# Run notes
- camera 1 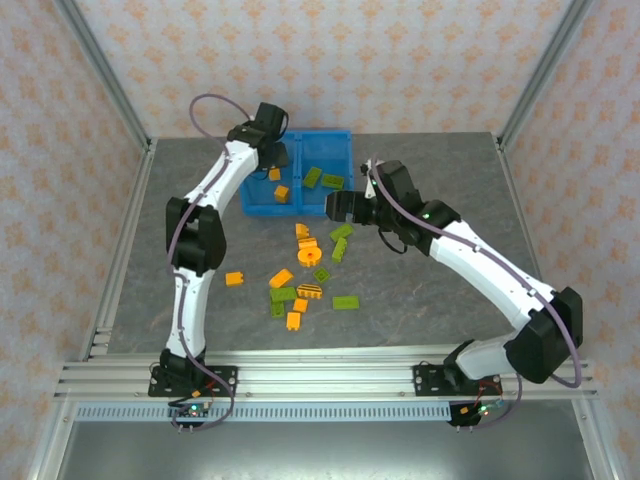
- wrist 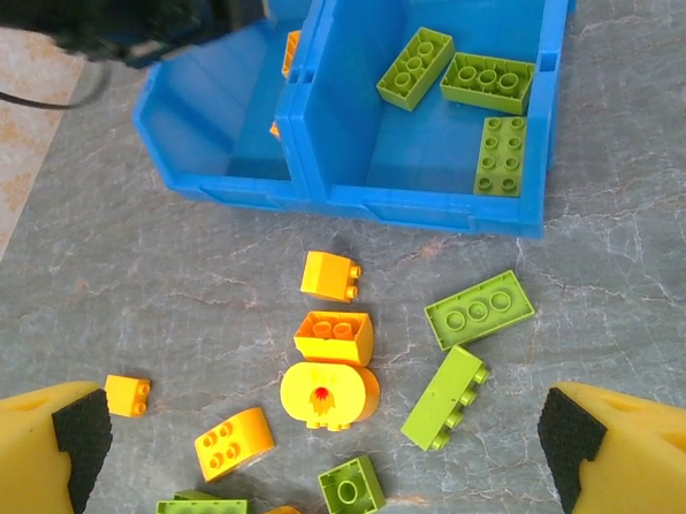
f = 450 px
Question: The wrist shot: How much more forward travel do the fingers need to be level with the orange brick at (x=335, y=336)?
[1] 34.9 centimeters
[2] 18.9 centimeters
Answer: [2]

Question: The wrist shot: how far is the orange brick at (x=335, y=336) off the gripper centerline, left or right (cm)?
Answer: Right: 0.9 centimeters.

